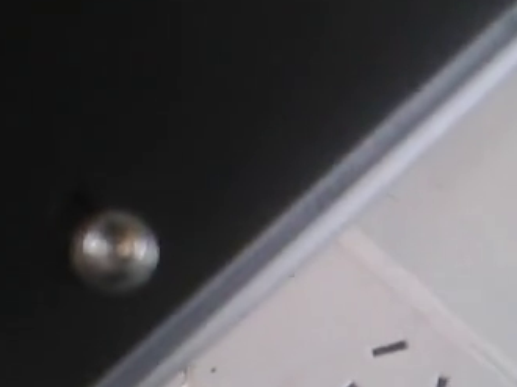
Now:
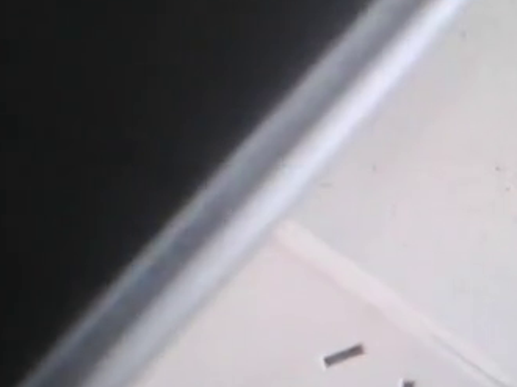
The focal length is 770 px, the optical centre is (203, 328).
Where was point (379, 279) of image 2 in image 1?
[427, 288]
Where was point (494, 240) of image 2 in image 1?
out of view
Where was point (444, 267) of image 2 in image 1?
[484, 284]
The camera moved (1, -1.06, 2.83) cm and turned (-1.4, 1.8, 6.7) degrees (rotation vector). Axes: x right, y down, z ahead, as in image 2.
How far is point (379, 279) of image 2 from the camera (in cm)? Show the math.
Match in image 1: (427, 288)
Lens distortion: small
Corrected for the turn = (427, 288) rotated by (1.4, -1.8, -6.7) degrees = (394, 245)
Disparity in y = 245 - 279 = -34 px
Pixels from centre = 245 - 328 = -83 px
Depth = (focal length · move down - pixels from centre · move ahead) / disparity = (770 · (-1.06) - (-83) · 2.83) / (-34) = (-816.2 - (-234.89)) / (-34) = -581.31 / (-34) = 17.1 cm
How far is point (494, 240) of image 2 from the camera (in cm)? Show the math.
Match in image 1: out of view, so can't triangulate
Depth by eye ≈ 17.2 cm
